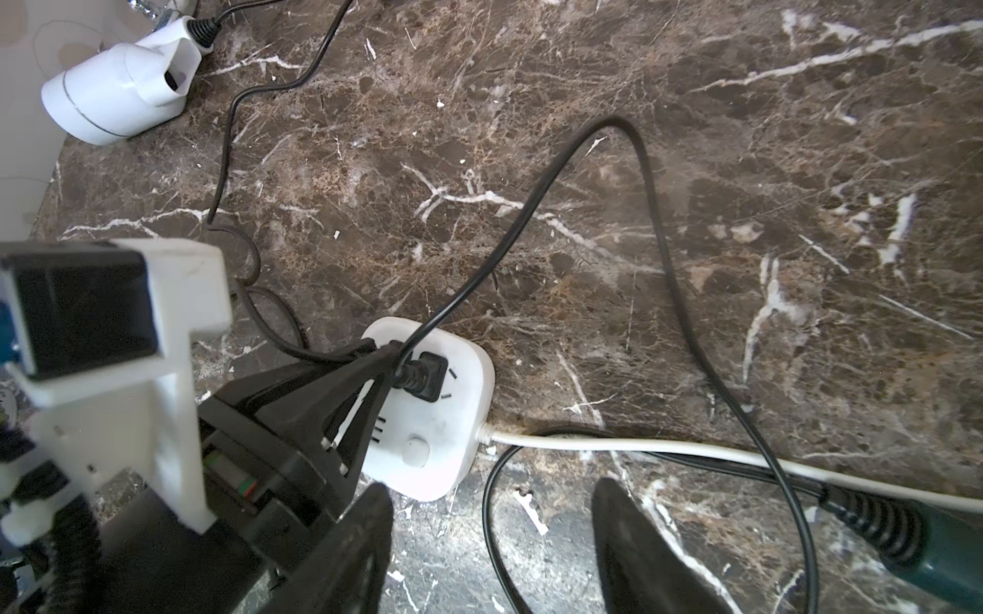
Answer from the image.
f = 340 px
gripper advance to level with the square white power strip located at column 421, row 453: 9 cm
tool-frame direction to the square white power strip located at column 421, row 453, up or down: Down
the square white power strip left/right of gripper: Left
